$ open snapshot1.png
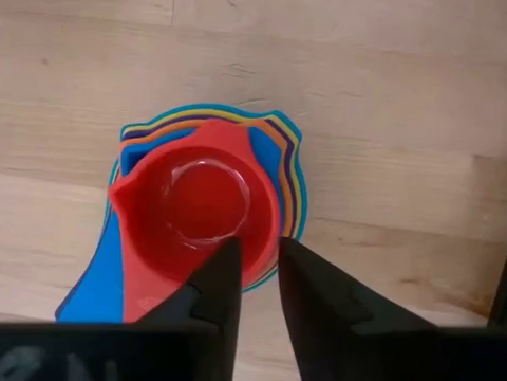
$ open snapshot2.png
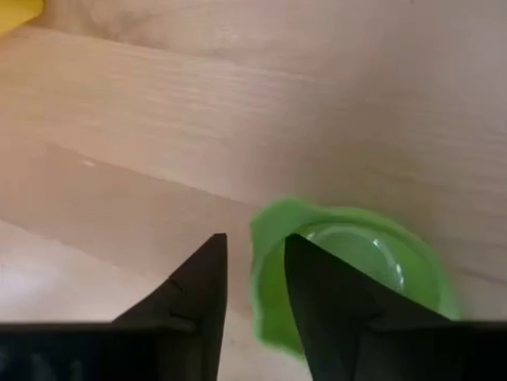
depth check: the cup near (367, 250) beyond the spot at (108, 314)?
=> no
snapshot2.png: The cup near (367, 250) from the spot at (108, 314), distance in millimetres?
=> 124
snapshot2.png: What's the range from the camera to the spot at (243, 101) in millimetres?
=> 112
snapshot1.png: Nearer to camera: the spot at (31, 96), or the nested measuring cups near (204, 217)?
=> nested measuring cups near (204, 217)
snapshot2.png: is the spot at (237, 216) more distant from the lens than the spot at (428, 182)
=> yes
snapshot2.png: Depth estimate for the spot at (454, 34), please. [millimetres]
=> 91
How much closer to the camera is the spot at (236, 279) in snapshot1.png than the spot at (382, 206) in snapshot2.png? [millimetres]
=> 34
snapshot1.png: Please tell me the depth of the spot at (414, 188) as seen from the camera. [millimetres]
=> 198
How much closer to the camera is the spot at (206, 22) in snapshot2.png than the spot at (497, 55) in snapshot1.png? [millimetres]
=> 76
